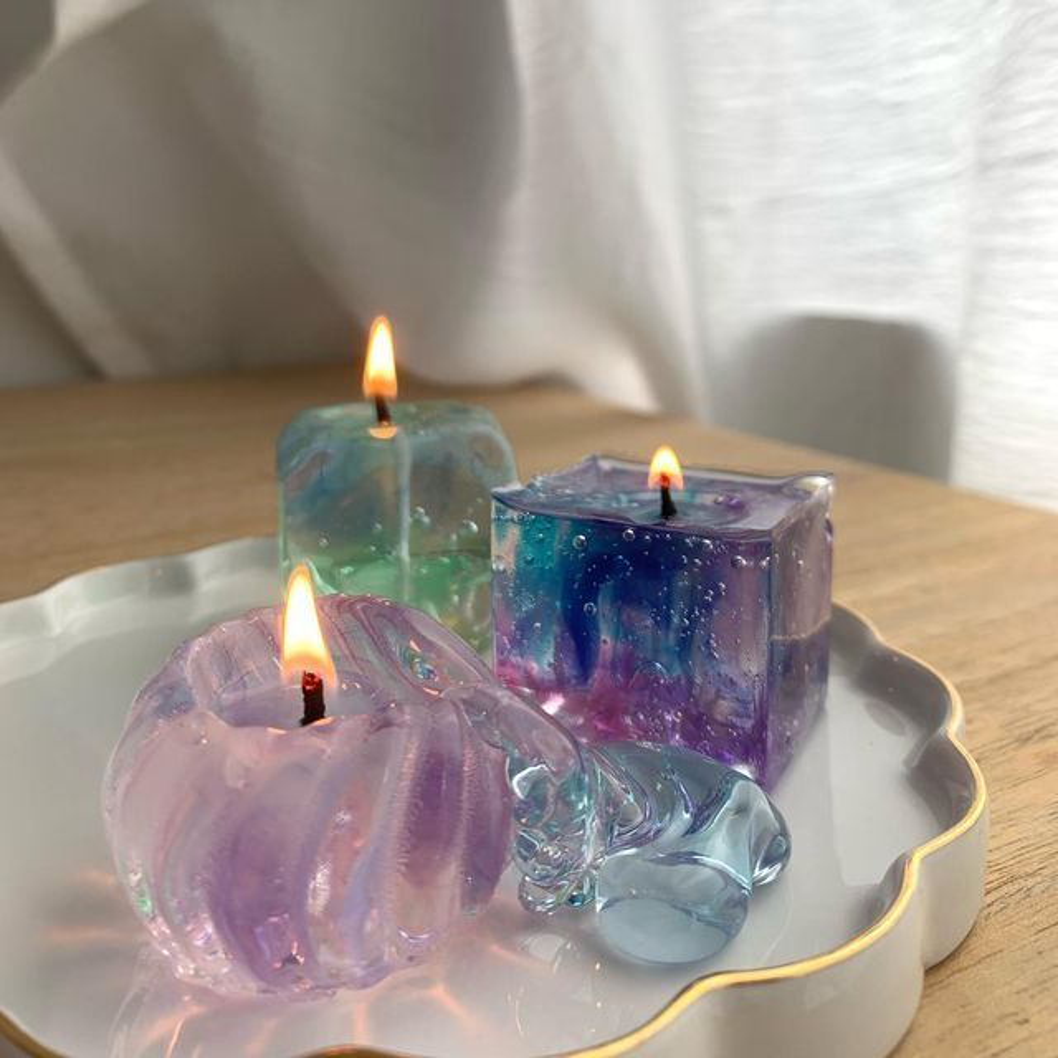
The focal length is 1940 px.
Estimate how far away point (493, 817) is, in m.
0.28
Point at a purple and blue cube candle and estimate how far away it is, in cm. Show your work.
Pixel: (668, 605)
Edges: (493, 552), (827, 655)
Size in pixels = sqrt((827 - 493)**2 + (655 - 552)**2) = 350 px
Real size ~ 6.1 cm
Depth = focal length * real size / size in pixels = 1940 * 6.1 / 350 = 33.8 cm
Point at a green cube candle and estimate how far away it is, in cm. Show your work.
Pixel: (395, 503)
Edges: (303, 414), (488, 592)
Size in pixels = sqrt((488 - 303)**2 + (592 - 414)**2) = 257 px
Real size ~ 5.2 cm
Depth = focal length * real size / size in pixels = 1940 * 5.2 / 257 = 39.3 cm
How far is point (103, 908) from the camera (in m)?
0.29
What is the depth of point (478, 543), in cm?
38.9
